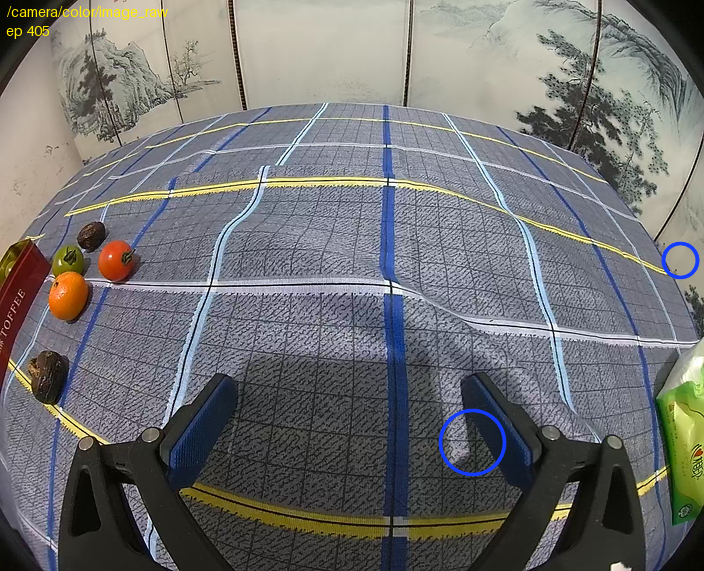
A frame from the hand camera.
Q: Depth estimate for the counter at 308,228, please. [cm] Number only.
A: 17.5
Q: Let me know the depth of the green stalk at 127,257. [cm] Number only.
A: 14.3
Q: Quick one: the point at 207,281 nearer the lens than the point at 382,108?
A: Yes.
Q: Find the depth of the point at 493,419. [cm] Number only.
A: 7.6
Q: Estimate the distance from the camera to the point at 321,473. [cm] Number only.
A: 8.9
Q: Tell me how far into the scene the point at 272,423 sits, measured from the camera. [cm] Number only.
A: 10.2
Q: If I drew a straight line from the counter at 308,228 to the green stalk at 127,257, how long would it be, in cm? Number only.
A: 13.6
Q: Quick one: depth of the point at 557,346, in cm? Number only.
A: 12.0
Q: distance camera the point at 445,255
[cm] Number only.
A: 16.0
